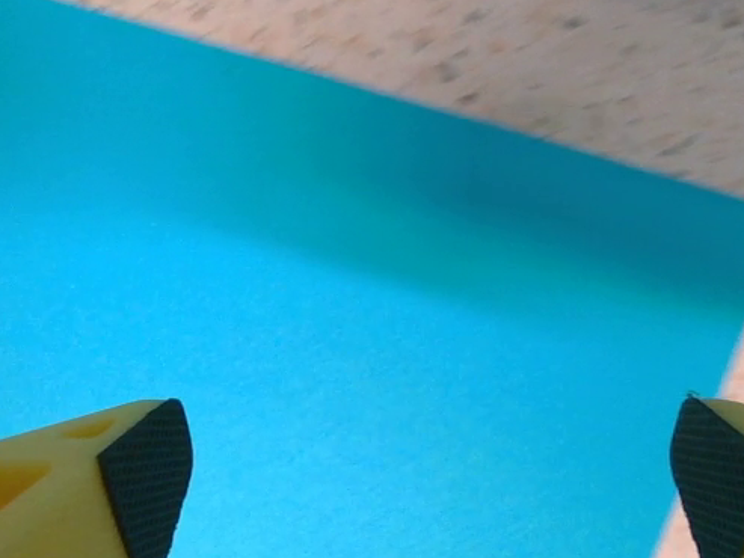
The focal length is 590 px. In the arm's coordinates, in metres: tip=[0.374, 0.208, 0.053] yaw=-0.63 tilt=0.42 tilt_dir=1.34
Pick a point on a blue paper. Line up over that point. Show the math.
Blue paper: pixel (430, 328)
Where the gripper would land: (461, 347)
Offset right in the image ≈ -0.007 m
Offset up in the image ≈ 0.005 m
Image right, in the arm's axes = (cos(yaw), sin(yaw)) = (cos(-0.63), sin(-0.63)) = (0.808, -0.589)
Image up, in the arm's axes = (-sin(yaw), cos(yaw)) = (0.589, 0.808)
Move = offset right × image right + offset up × image up = -0.007 × (0.808, -0.589) + 0.005 × (0.589, 0.808) = (-0.003, 0.008) m
Target = tip + move = (0.374, 0.208) + (-0.003, 0.008) = (0.371, 0.216) m
Distance to move = √((-0.003)² + 0.008²) = 0.009 m
Lined up before moving (within 0.02 m)? 0.009 < 0.02, so yes
